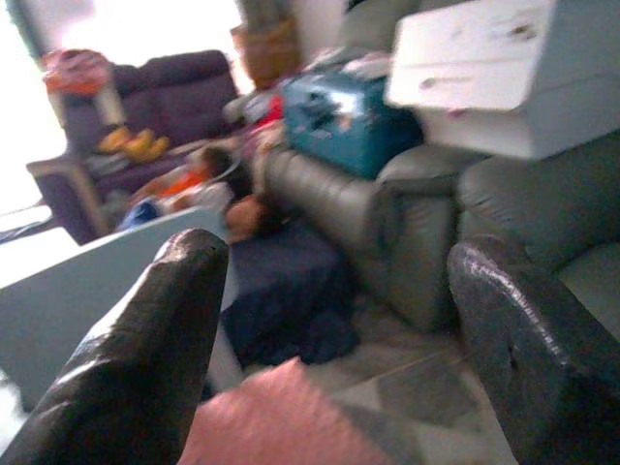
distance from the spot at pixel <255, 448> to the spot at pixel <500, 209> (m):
0.555
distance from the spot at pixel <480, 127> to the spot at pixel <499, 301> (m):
0.853
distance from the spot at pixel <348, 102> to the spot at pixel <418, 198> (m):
0.358
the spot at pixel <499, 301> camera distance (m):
0.077
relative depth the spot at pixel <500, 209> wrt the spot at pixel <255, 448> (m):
0.159
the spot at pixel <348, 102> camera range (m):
1.077
